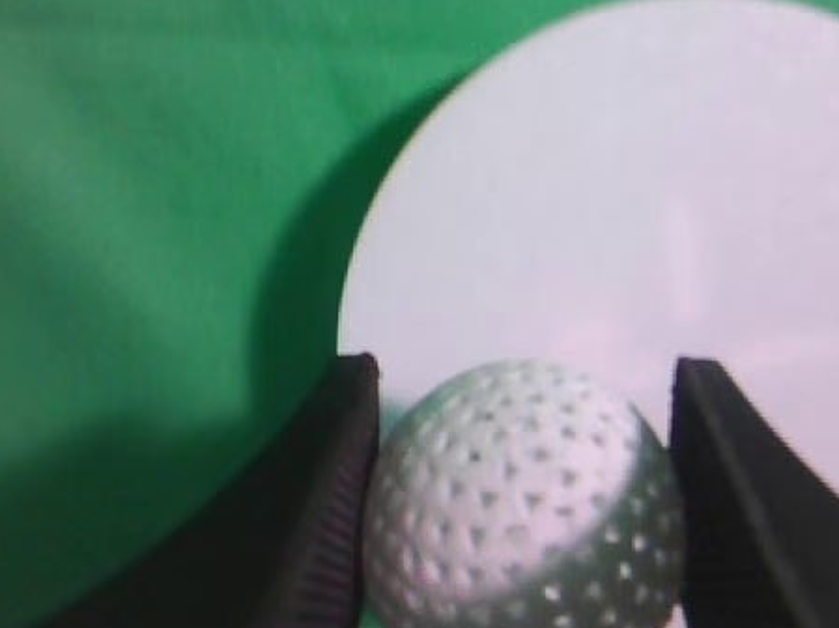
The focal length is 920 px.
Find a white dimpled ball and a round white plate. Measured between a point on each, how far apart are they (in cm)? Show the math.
White dimpled ball: pixel (527, 513), depth ≈ 9.5 cm
Round white plate: pixel (759, 223), depth ≈ 15.7 cm
Gap in the image plane ≈ 4.9 cm
Depth gap = 15.7 − 9.5 = 6.2 cm
Distance = √(gap in the image plane² + depth gap²) = √(4.9² + 6.2²) = 7.9 cm
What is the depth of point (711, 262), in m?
0.158
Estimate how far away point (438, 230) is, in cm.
15.8
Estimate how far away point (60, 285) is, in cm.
18.1
